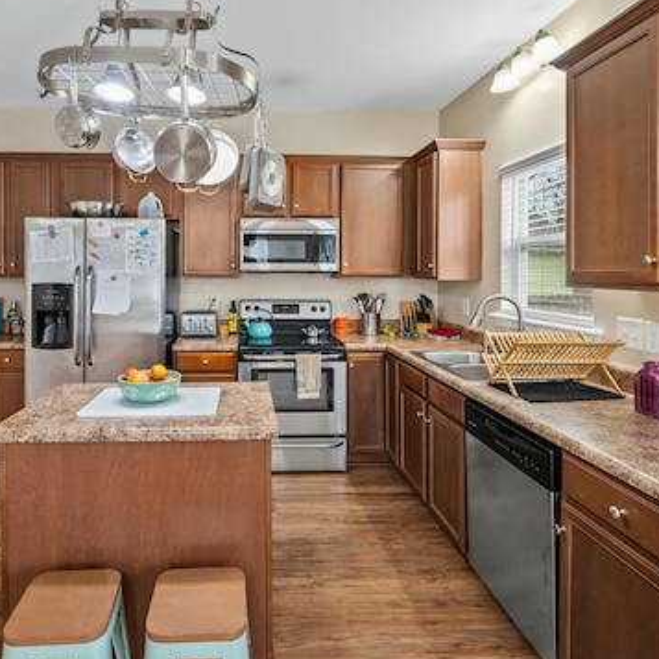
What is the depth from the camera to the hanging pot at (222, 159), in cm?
225.6
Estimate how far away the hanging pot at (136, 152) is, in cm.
216.2
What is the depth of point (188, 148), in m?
1.77
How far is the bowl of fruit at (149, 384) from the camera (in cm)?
191.9
